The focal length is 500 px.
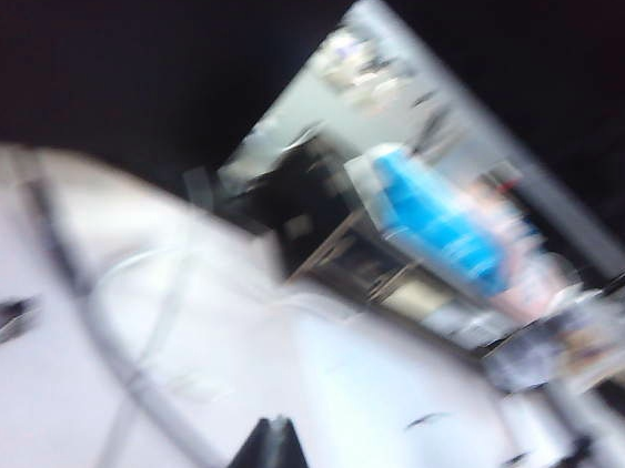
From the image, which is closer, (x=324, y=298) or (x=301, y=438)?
(x=301, y=438)

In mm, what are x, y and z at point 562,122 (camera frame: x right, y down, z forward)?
(288, -129, 577)

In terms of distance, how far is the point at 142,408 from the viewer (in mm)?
310

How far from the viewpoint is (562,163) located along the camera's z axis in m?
0.613

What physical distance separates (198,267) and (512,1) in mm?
386

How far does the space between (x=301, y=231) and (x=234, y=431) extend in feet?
0.834

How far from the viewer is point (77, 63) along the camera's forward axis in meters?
0.302

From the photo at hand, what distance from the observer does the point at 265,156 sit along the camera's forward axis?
692mm

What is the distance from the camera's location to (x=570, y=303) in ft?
2.936

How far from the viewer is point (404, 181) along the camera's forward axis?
0.556 m

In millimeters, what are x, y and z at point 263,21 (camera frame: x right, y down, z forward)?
(-36, -156, 372)

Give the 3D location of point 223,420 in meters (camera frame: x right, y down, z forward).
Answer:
(-0.061, 0.129, 0.349)

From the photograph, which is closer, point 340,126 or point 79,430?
point 79,430

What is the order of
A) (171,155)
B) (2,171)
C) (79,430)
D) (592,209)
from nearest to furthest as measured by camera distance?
(79,430), (2,171), (171,155), (592,209)

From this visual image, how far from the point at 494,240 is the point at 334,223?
0.831 feet

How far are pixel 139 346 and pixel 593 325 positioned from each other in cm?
79.7

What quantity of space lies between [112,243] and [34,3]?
0.193 m

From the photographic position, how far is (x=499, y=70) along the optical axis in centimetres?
51.7

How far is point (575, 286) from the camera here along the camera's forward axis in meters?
0.916

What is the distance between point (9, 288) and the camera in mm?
307

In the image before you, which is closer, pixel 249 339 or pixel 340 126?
pixel 249 339

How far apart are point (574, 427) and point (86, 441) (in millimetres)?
815

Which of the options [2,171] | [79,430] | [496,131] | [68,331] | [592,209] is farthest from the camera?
[592,209]
